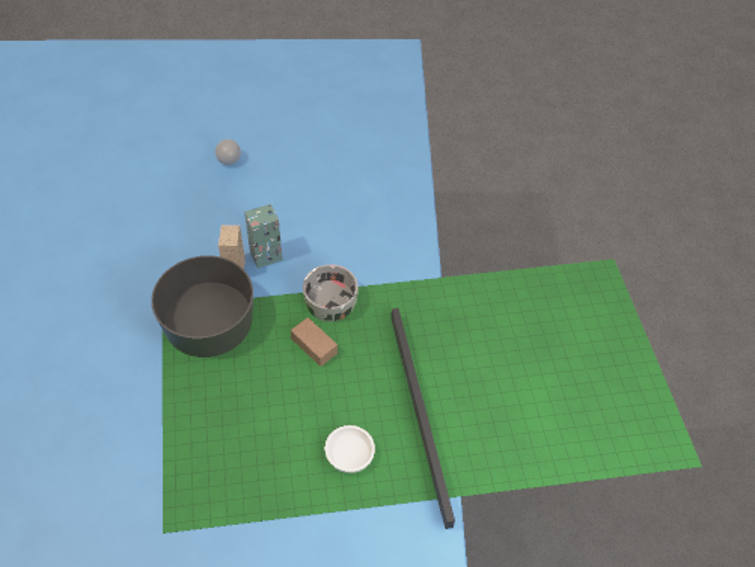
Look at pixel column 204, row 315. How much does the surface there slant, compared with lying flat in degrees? 0
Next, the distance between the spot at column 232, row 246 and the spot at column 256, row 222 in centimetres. 4.6
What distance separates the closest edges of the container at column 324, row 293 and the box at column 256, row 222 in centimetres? 6.2
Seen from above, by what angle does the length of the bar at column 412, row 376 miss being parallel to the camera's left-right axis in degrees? 78
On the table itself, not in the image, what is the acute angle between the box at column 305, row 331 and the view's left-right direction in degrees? 46
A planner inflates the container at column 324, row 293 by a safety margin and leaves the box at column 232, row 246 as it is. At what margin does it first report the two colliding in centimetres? 9.3
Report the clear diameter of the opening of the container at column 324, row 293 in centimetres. 6.9
